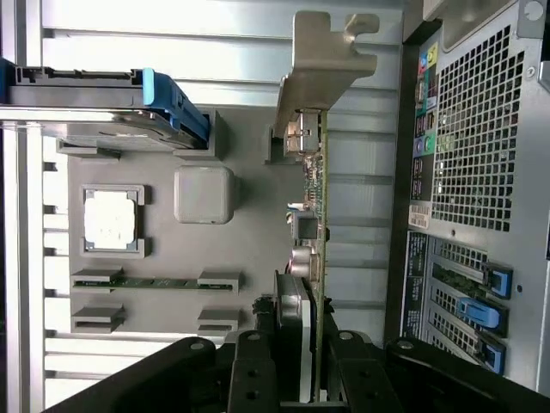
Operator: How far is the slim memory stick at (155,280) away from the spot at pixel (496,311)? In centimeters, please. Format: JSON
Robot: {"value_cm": 25.6}
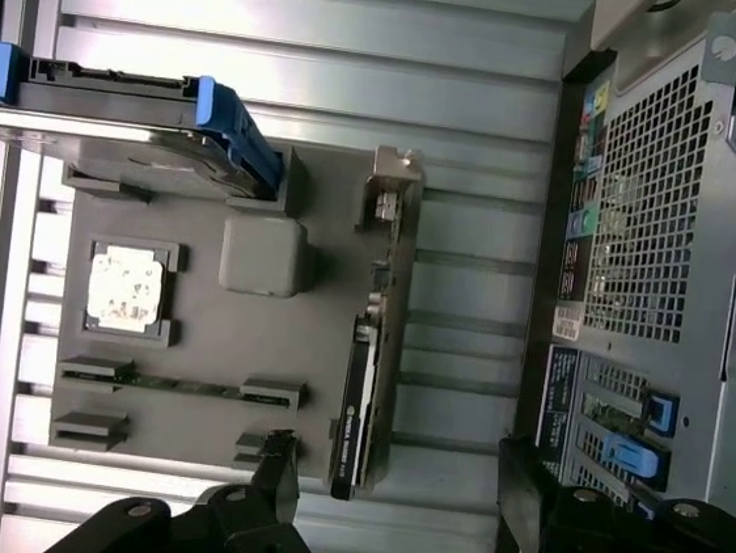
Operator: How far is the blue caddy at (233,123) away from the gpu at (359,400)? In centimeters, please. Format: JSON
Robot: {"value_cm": 13.9}
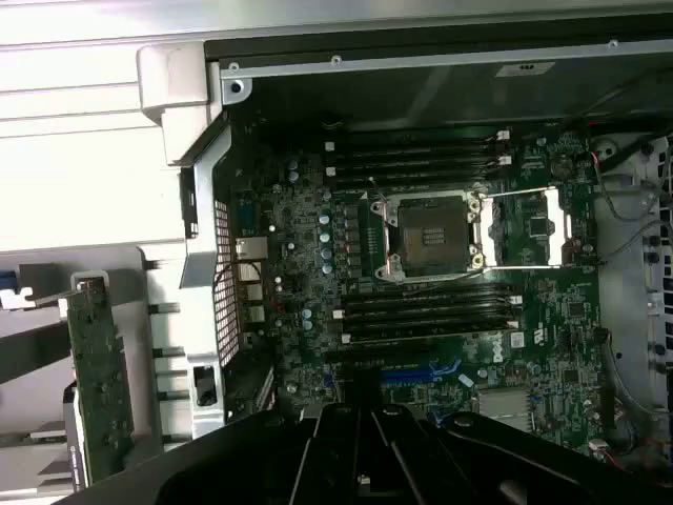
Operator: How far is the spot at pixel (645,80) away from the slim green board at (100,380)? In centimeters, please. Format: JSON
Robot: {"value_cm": 43.4}
